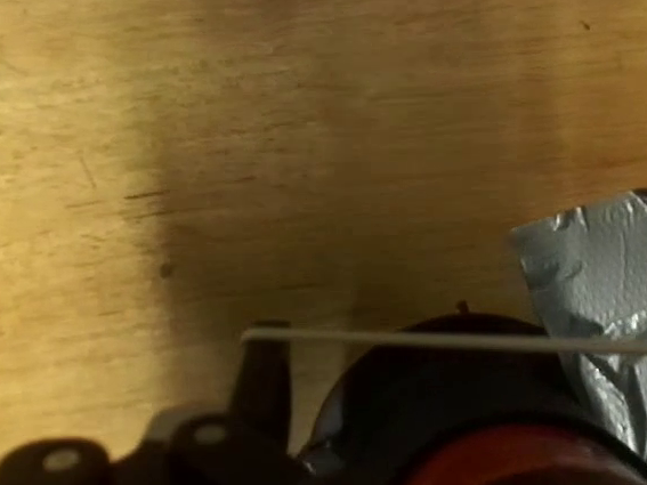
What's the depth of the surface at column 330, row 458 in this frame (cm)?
26 cm
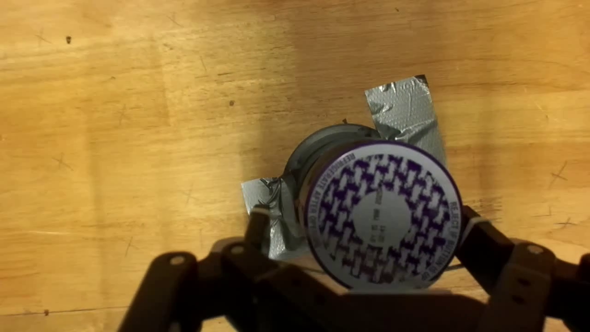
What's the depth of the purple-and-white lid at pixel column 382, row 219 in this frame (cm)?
14 cm
